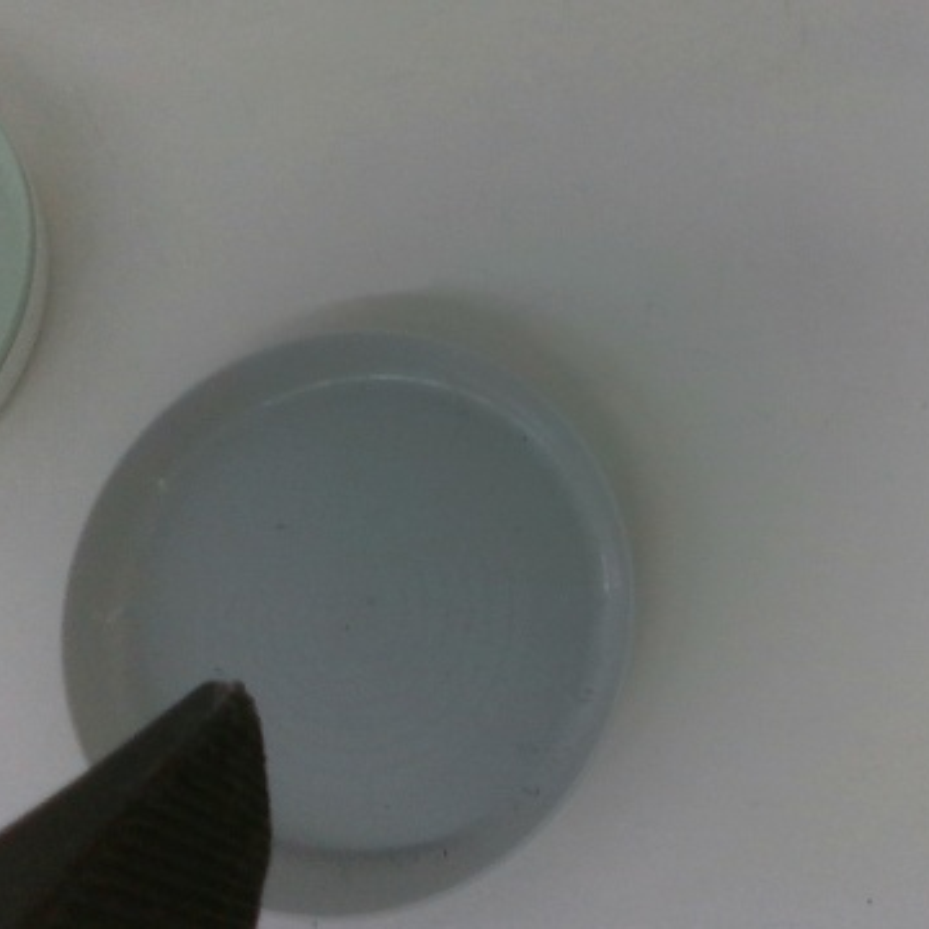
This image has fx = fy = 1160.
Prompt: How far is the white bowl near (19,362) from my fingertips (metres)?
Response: 0.362

